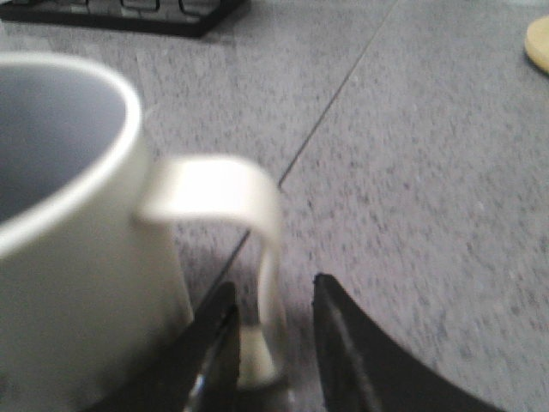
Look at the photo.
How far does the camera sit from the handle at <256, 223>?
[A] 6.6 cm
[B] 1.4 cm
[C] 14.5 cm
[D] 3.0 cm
[A] 6.6 cm
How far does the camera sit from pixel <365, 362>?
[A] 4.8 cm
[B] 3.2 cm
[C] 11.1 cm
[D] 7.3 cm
[D] 7.3 cm
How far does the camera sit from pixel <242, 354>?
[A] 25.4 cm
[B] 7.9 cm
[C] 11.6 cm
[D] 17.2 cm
[C] 11.6 cm
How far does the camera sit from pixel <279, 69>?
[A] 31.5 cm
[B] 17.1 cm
[A] 31.5 cm
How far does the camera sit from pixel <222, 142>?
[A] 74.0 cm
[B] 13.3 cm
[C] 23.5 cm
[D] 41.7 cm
[C] 23.5 cm
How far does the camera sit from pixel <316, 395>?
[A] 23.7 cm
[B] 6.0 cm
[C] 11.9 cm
[C] 11.9 cm
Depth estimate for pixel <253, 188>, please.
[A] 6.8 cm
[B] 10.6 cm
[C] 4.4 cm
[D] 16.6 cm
[A] 6.8 cm
